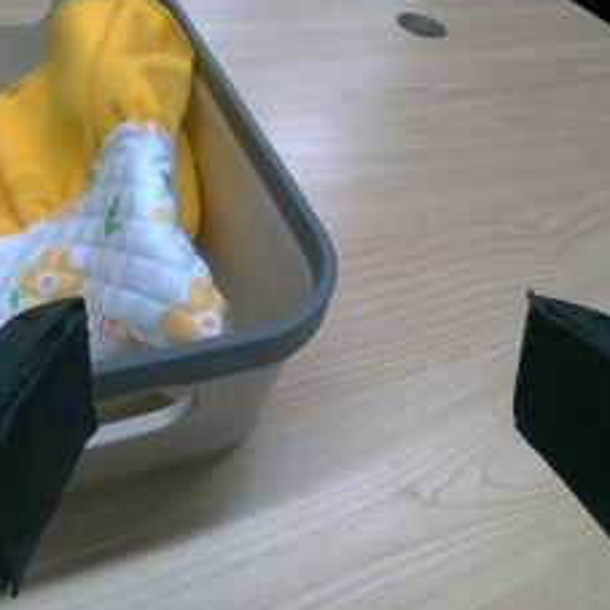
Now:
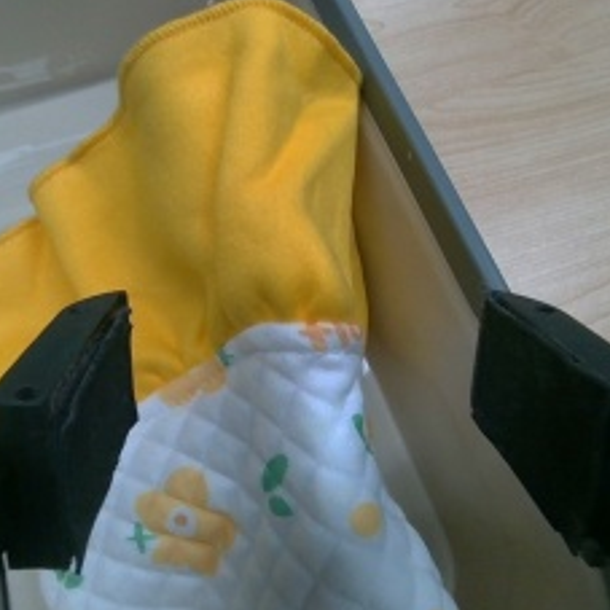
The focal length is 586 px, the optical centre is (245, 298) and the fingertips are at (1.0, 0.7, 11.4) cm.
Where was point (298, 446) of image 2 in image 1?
[126, 184]
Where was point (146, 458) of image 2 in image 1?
[28, 252]
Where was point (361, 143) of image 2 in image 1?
[195, 94]
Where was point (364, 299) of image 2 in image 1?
[197, 206]
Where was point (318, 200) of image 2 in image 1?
[156, 80]
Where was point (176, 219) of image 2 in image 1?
[70, 93]
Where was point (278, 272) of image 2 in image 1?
[125, 94]
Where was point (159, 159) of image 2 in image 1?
[65, 64]
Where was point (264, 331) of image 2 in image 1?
[115, 132]
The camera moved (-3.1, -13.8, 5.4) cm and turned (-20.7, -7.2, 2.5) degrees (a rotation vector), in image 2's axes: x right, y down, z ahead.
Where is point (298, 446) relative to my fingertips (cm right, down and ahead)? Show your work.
In image 1: (126, 184)
Lens distortion: small
Without the rotation = (126, 184) rotated by (20.7, 7.2, -2.5) degrees = (179, -54)
Disparity in y = -54 - 446 = -500 px
Pixels from centre = -54 - 298 = -352 px
Depth = (focal length · move down - pixels from centre · move ahead) / disparity = (586 · (-13.8) - (-352) · 5.4) / (-500) = (-8086.8 - (-1900.8)) / (-500) = -6186 / (-500) = 12.4 cm
Right of the camera = (x - centre x) · depth / focal length = (298 - 245) · 12.4 / 586 = 1.1 cm
Down from the camera = (y - centre y) · depth / focal length = (446 - 298) · 12.4 / 586 = 3.1 cm
Offset = (right, down, depth) - fingertips = (1.1, 3.1, 12.4) - (1.0, 0.7, 11.4) = (0.1, 2.4, 1.0) cm
Would the fingertips close on that exact spot? no
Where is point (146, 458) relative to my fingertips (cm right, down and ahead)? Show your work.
In image 1: (28, 252)
Lens distortion: small
Without the rotation = (28, 252) rotated by (20.7, 7.2, -2.5) degrees = (86, 38)
Disparity in y = 38 - 458 = -420 px
Pixels from centre = 38 - 298 = -260 px
Depth = (focal length · move down - pixels from centre · move ahead) / disparity = (586 · (-13.8) - (-260) · 5.4) / (-420) = (-8086.8 - (-1404)) / (-420) = -6682.8 / (-420) = 15.9 cm
Right of the camera = (x - centre x) · depth / focal length = (146 - 245) · 15.9 / 586 = -2.7 cm
Down from the camera = (y - centre y) · depth / focal length = (458 - 298) · 15.9 / 586 = 4.3 cm
Offset = (right, down, depth) - fingertips = (-2.7, 4.3, 15.9) - (1.0, 0.7, 11.4) = (-3.7, 3.6, 4.5) cm
Would the fingertips close on that exact spot? no
